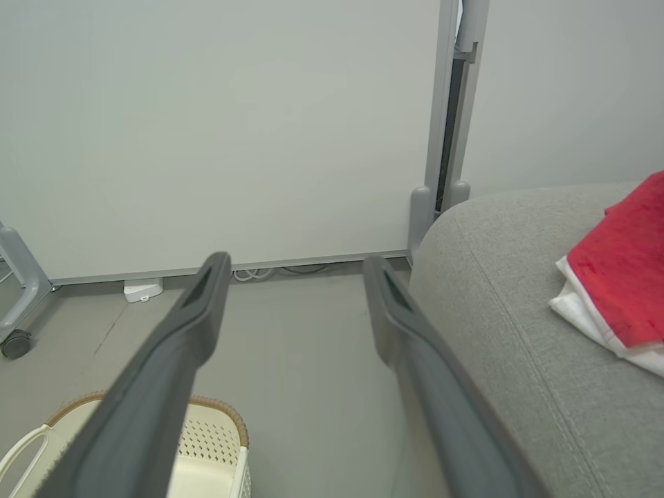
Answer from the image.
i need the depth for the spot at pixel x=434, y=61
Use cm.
roughly 58.4 cm
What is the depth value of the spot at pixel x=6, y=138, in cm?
roughly 58.5 cm
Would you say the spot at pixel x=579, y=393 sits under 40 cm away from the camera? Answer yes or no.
yes
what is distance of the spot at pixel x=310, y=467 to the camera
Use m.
roughly 0.505 m
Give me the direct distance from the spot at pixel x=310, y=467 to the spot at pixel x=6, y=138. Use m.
roughly 0.819 m
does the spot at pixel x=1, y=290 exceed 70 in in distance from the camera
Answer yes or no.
no
